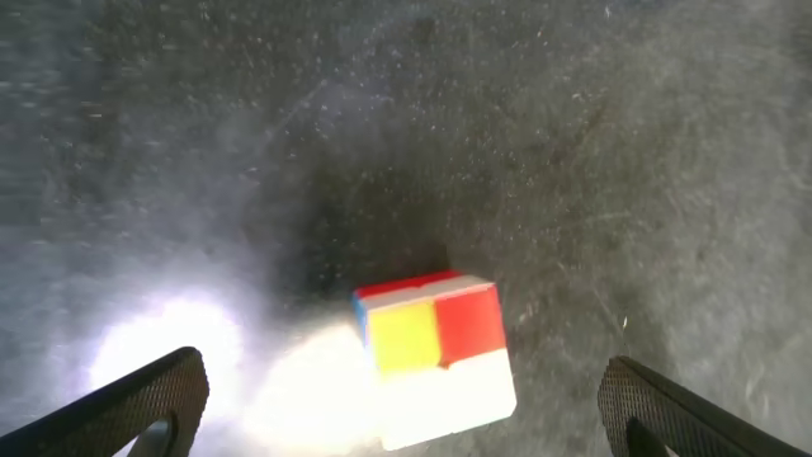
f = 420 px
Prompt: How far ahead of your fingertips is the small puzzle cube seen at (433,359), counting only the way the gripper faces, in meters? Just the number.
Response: 0.040

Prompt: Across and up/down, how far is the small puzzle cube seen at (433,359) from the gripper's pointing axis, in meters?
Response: right: 0.010 and down: 0.041

